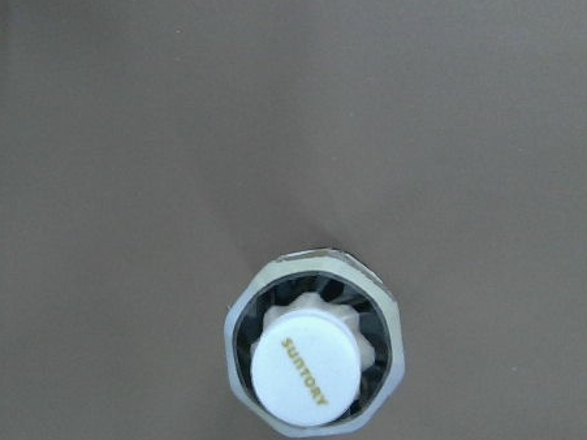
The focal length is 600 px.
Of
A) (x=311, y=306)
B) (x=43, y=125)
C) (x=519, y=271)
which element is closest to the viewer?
(x=311, y=306)

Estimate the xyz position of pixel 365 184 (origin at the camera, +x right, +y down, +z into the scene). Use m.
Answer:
(0.044, -0.022, 0.373)

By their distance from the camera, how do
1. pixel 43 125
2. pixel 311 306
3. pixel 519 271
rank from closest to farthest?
pixel 311 306 → pixel 519 271 → pixel 43 125

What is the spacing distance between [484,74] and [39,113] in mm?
283

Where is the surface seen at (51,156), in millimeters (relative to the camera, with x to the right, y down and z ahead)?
(-157, -41, 387)

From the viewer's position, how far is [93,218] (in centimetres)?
38.4

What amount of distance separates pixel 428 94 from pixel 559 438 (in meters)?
0.22

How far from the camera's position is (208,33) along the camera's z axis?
0.38 m

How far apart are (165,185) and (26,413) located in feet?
0.56

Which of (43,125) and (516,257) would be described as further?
(43,125)

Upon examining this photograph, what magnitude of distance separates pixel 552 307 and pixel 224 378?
0.666 feet

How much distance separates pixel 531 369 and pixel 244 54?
261 mm

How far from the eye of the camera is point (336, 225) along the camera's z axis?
37.3 centimetres

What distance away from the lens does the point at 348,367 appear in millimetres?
169

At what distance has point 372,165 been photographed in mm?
373

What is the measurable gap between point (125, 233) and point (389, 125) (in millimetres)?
180

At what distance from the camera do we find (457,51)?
37.1cm

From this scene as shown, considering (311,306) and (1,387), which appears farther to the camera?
(1,387)

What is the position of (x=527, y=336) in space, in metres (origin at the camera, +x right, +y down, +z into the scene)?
(0.140, 0.070, 0.363)

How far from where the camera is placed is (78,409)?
380 mm

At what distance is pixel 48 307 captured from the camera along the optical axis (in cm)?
38.4

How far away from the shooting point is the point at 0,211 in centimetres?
38.8

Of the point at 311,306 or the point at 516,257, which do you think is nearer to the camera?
the point at 311,306
